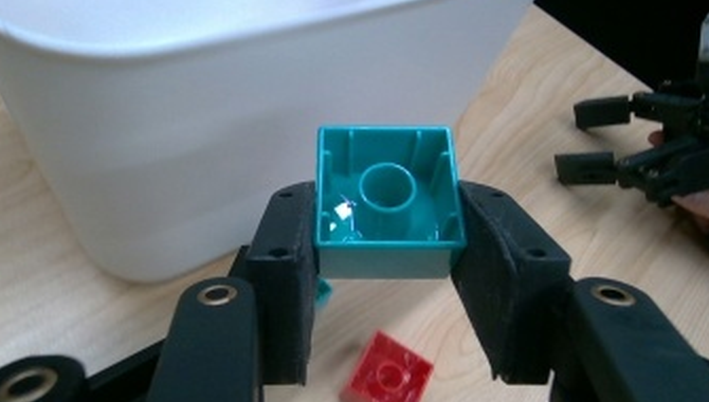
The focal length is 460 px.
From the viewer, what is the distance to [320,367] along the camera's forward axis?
224 millimetres

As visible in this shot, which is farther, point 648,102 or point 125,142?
point 648,102

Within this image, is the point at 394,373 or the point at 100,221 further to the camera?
the point at 394,373

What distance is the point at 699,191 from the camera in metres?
0.296

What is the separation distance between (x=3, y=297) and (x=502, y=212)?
0.736 feet

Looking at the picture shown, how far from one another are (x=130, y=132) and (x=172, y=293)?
0.393 ft

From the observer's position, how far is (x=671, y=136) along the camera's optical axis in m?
0.352

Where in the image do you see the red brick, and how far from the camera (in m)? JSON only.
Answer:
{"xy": [386, 377], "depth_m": 0.213}

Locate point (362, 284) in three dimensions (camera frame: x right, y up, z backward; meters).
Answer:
(0.004, -0.046, -0.256)

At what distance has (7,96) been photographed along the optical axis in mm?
127

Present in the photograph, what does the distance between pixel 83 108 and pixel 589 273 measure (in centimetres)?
30.2

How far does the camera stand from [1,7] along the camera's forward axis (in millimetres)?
224

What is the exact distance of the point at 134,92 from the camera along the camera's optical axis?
0.116 metres

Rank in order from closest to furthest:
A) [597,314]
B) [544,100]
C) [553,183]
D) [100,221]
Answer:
[597,314], [100,221], [553,183], [544,100]

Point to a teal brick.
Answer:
(386, 202)

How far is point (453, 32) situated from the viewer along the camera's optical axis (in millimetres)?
197

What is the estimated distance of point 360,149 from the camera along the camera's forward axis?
11.2cm

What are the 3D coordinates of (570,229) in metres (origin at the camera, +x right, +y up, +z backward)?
(0.151, -0.020, -0.325)

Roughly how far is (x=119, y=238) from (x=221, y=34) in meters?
0.101
